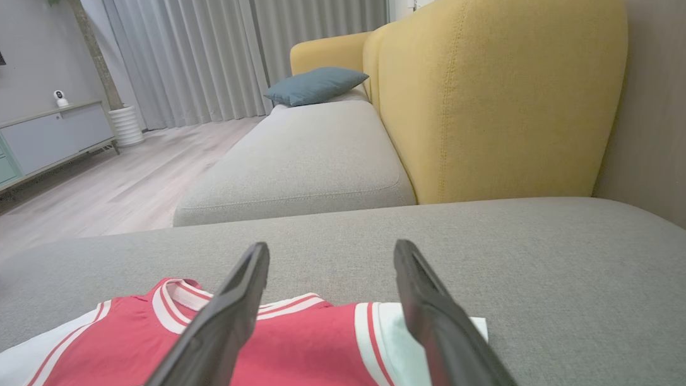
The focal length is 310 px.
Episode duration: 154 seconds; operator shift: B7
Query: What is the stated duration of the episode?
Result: 154 seconds
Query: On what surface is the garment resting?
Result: The garment is resting on the grey seat of a sofa.
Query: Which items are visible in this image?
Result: Garment, sofa, cushion, curtains, cabinet, potted plant, small white device, gripper
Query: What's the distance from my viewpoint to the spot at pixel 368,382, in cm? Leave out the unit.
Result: 19.5
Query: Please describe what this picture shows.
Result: The picture shows a robotic gripper positioned above a red and white garment lying on a grey sofa with yellow backrests, in a room with curtains and a cabinet.
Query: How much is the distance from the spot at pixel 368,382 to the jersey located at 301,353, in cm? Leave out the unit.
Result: 5.0
